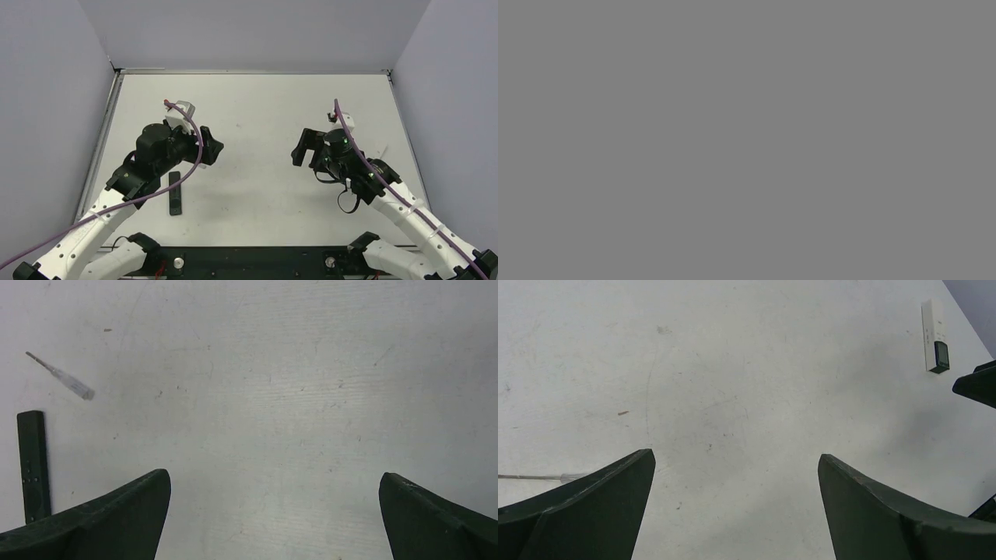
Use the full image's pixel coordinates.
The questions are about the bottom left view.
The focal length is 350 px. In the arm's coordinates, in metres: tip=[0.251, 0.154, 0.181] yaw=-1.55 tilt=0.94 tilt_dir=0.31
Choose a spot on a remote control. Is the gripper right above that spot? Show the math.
Remote control: pixel (33, 467)
Where the gripper would land: (347, 459)
Gap right in the picture ≈ -0.401 m
Gap up in the picture ≈ -0.020 m
Picture right, in the arm's axes = (cos(yaw), sin(yaw)) = (cos(-1.55), sin(-1.55)) = (0.021, -1.000)
Picture up, in the arm's axes = (-sin(yaw), cos(yaw)) = (1.000, 0.021)
Move = gap right * picture right + gap up * picture up = -0.401 * (0.021, -1.000) + (-0.020) * (1.000, 0.021) = (-0.028, 0.401) m
Target = tip + move = (0.251, 0.154) + (-0.028, 0.401) = (0.223, 0.555) m
Length of the move = sqrt((-0.028)^2 + 0.401^2) = 0.402 m
Lined up (within 0.02 m)? 0.402 >= 0.02, so no
